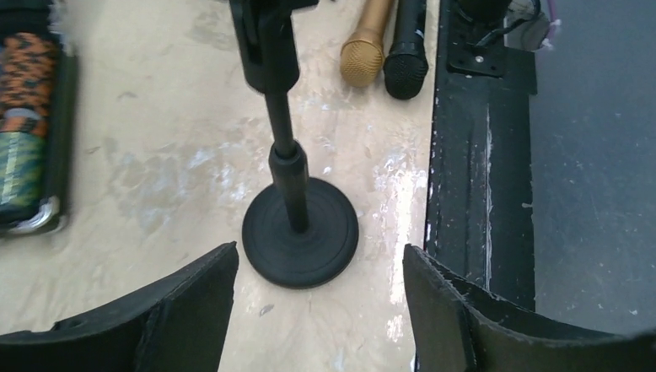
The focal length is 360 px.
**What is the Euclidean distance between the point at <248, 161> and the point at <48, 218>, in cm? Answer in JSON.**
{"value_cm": 17.7}

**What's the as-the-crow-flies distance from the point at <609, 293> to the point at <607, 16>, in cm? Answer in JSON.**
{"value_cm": 38.1}

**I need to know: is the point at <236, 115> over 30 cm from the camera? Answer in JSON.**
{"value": true}

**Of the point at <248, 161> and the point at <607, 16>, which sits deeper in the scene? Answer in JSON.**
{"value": "point at <607, 16>"}

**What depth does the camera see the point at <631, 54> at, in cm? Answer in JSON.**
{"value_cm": 46.2}

